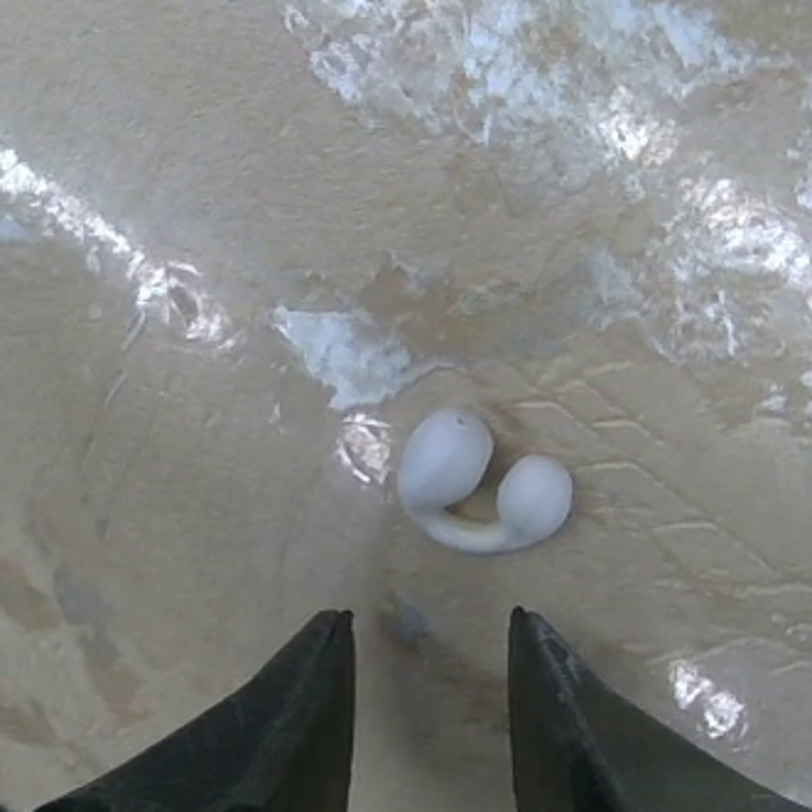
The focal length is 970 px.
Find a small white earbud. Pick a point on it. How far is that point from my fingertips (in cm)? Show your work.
Where the fingertips would meet: pixel (429, 631), depth ≈ 14.9 cm
Small white earbud: pixel (450, 450), depth ≈ 15.5 cm
Ahead = object depth − fingertip depth = 15.5 − 14.9 = 0.6 cm
Right of the fingertips ≈ 0.3 cm
Down from the fingertips ≈ -2.8 cm
Straight-line distance = √(ahead² + right² + down²) = √(0.6² + 0.3² + (-2.8)²) = 2.9 cm
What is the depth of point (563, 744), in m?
0.092
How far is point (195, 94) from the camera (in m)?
0.152
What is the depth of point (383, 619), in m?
0.171
